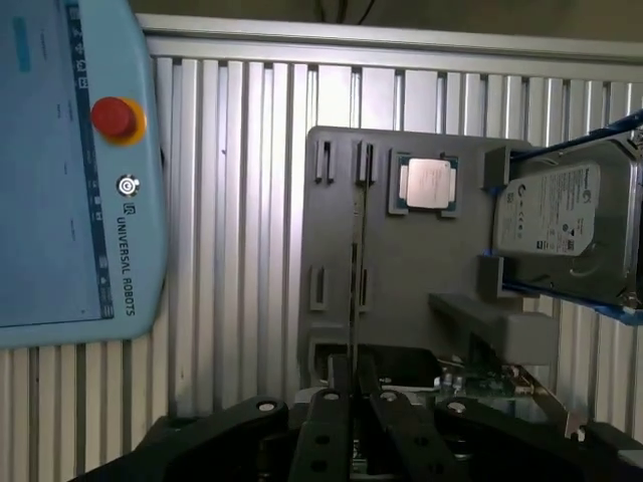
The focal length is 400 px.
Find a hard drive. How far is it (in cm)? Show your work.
Location: (563, 215)
Opposite edges: (566, 150), (567, 297)
Span in the image = sqrt((567 - 566)^2 + (297 - 150)^2) = 147 px
Actual span ≈ 9.9 cm
Depth = focal length * actual span / span in the image = 400 * 9.9 / 147 = 26.9 cm
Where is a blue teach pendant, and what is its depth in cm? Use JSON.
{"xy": [70, 171], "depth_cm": 31.0}
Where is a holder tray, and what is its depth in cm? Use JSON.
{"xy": [402, 261], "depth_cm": 35.7}
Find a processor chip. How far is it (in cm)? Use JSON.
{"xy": [427, 183], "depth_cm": 34.2}
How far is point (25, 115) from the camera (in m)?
0.31
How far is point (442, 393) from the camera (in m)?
0.29
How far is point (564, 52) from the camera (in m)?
0.36
